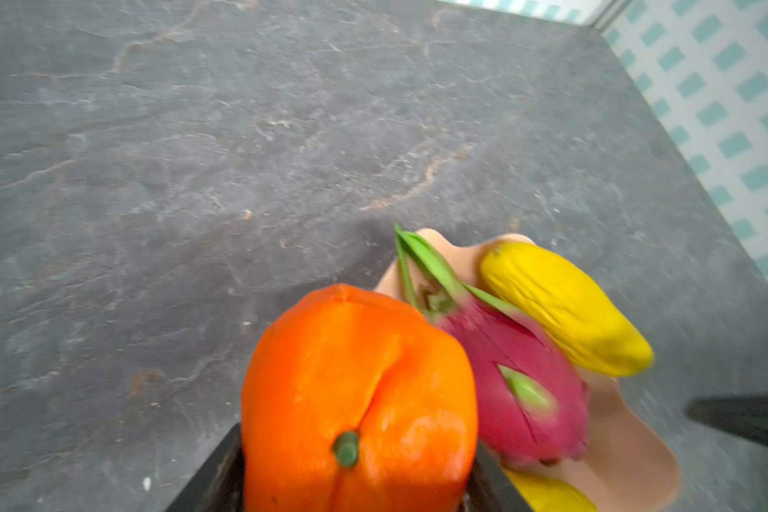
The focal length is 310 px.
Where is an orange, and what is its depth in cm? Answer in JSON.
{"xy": [360, 424], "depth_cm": 7.1}
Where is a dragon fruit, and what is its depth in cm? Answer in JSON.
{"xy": [532, 392], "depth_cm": 18.2}
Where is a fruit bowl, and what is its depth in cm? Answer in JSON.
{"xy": [627, 474], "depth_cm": 22.4}
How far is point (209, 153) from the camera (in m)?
0.284
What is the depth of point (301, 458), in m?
0.069
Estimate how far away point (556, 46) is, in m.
0.543
